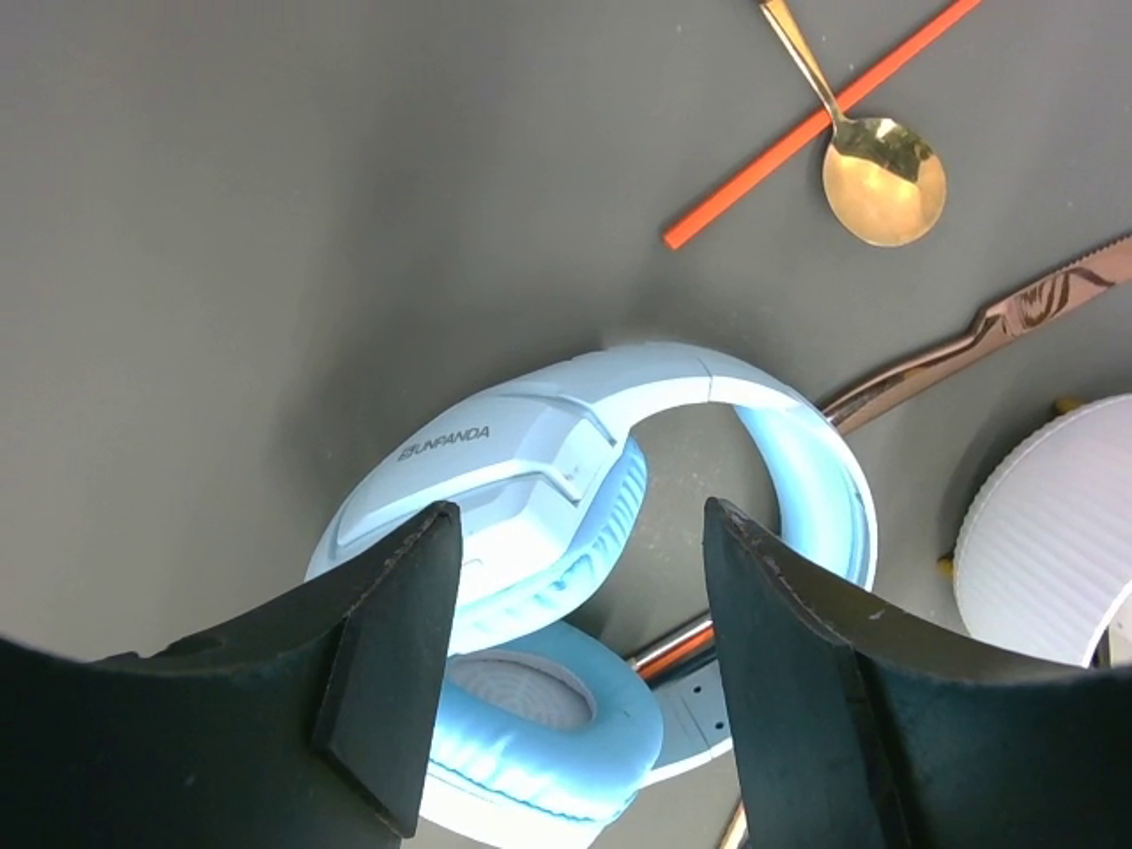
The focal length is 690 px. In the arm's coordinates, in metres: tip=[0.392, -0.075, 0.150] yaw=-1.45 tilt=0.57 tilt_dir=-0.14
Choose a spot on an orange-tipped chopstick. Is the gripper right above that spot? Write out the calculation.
Orange-tipped chopstick: at (862, 87)
Spot straight below the gripper: (547, 423)
Offset right in the picture ≈ 0.121 m
Offset up in the picture ≈ 0.101 m
Picture right, in the arm's axes = (cos(yaw), sin(yaw)) = (cos(-1.45), sin(-1.45)) = (0.121, -0.993)
Picture up, in the arm's axes = (-sin(yaw), cos(yaw)) = (0.993, 0.121)
Move = offset right × picture right + offset up × picture up = 0.121 × (0.121, -0.993) + 0.101 × (0.993, 0.121) = (0.115, -0.108) m
New position = tip + move = (0.392, -0.075) + (0.115, -0.108) = (0.507, -0.183) m
Length of the move = √(0.115² + (-0.108)²) = 0.158 m
Lined up (within 0.02 m)? 0.158 ≥ 0.02, so no
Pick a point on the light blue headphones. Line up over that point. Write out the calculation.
Light blue headphones: at (552, 734)
Spot straight below the gripper: (547, 423)
Offset right in the picture ≈ -0.002 m
Offset up in the picture ≈ -0.114 m
Picture right, in the arm's axes = (cos(yaw), sin(yaw)) = (cos(-1.45), sin(-1.45)) = (0.121, -0.993)
Picture up, in the arm's axes = (-sin(yaw), cos(yaw)) = (0.993, 0.121)
Move = offset right × picture right + offset up × picture up = -0.002 × (0.121, -0.993) + (-0.114) × (0.993, 0.121) = (-0.113, -0.012) m
New position = tip + move = (0.392, -0.075) + (-0.113, -0.012) = (0.279, -0.087) m
Length of the move = √((-0.113)² + (-0.012)²) = 0.114 m
Lined up before the move (within 0.02 m)? 0.114 ≥ 0.02, so no
